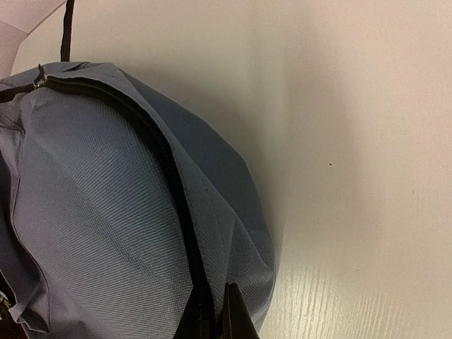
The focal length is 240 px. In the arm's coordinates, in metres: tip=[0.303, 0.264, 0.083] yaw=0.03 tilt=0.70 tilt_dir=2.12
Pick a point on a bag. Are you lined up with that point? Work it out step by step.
Bag: pixel (135, 236)
Going straight down, the gripper lands at: (226, 291)
Gap right in the picture ≈ -0.042 m
Gap up in the picture ≈ 0.022 m
Picture right, in the arm's axes = (cos(yaw), sin(yaw)) = (cos(0.03), sin(0.03)) = (1.000, 0.030)
Picture up, in the arm's axes = (-sin(yaw), cos(yaw)) = (-0.030, 1.000)
Move = gap right × picture right + gap up × picture up = -0.042 × (1.000, 0.030) + 0.022 × (-0.030, 1.000) = (-0.043, 0.021) m
Target = tip + move = (0.303, 0.264) + (-0.043, 0.021) = (0.260, 0.285) m
Distance to move = √((-0.043)² + 0.021²) = 0.048 m
Lined up (within 0.02 m)? 0.048 ≥ 0.02, so no
